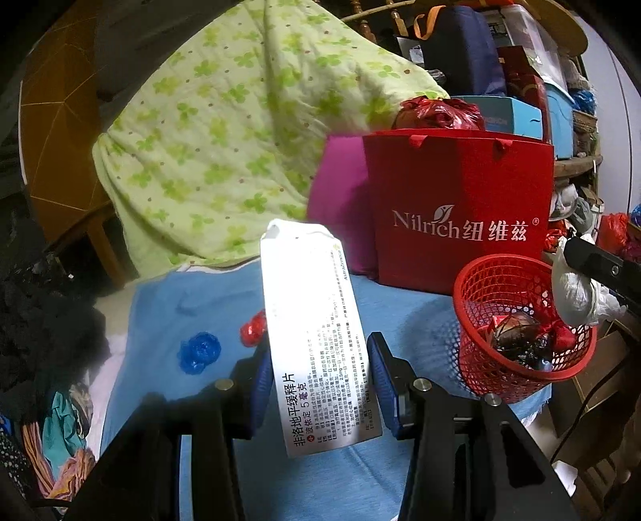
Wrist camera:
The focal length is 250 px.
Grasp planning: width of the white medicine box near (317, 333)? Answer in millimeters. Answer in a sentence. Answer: The white medicine box near (317, 333) is approximately 41 millimeters in width.
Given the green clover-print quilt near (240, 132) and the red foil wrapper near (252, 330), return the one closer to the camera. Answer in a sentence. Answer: Measured from the camera, the closer of the green clover-print quilt near (240, 132) and the red foil wrapper near (252, 330) is the red foil wrapper.
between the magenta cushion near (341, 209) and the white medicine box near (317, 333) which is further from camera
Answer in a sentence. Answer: Of the magenta cushion near (341, 209) and the white medicine box near (317, 333), the more distant from the viewpoint is the magenta cushion.
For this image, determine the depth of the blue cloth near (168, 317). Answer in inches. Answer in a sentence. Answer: From where the picture was taken, the blue cloth near (168, 317) is about 25.2 inches away.
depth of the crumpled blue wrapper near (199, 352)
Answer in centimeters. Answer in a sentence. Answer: From the viewpoint of this photo, the crumpled blue wrapper near (199, 352) is 44.0 centimeters away.
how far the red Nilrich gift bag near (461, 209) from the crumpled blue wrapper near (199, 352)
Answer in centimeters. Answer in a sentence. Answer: Going straight from the red Nilrich gift bag near (461, 209) to the crumpled blue wrapper near (199, 352) covers 54.3 centimeters.
